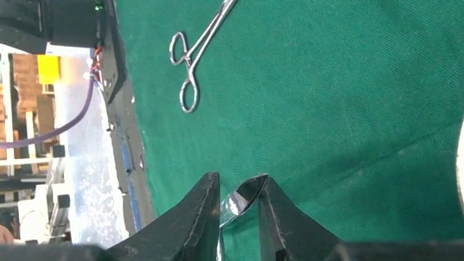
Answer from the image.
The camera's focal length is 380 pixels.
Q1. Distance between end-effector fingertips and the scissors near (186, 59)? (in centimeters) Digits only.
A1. 15.5

